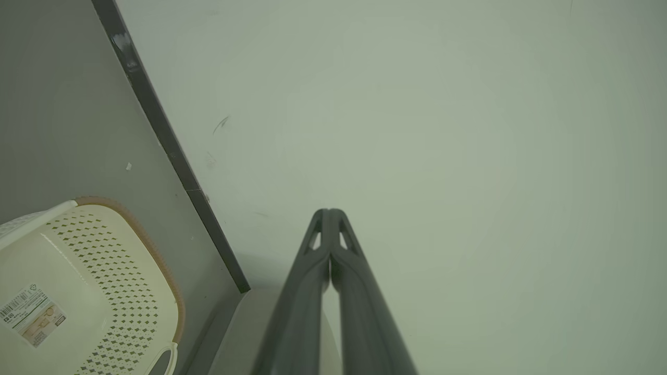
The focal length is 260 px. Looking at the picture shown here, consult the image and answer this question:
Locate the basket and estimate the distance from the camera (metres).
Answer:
(77, 291), 0.368 metres

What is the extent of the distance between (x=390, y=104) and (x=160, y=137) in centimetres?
51.1

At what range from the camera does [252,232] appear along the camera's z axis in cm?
69.4

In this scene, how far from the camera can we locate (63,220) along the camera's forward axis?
33.3 cm

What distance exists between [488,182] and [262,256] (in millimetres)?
618

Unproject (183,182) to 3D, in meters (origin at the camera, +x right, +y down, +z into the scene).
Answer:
(-0.373, 0.008, 0.622)

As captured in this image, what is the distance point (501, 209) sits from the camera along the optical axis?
571 millimetres

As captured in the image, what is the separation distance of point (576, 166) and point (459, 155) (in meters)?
0.242

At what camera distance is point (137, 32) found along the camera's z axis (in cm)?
46.3

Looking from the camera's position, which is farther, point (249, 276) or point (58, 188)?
point (249, 276)

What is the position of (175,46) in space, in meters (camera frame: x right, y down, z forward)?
(-0.302, -0.255, 0.471)

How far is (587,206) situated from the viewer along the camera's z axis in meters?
0.539

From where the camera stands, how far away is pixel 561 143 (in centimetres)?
48.0

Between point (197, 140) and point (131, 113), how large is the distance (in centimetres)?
13.4

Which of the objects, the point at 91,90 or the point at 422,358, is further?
the point at 422,358

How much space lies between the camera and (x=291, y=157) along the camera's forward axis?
56.7 cm

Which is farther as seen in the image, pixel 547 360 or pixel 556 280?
pixel 547 360

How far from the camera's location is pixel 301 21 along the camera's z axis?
43.2 cm
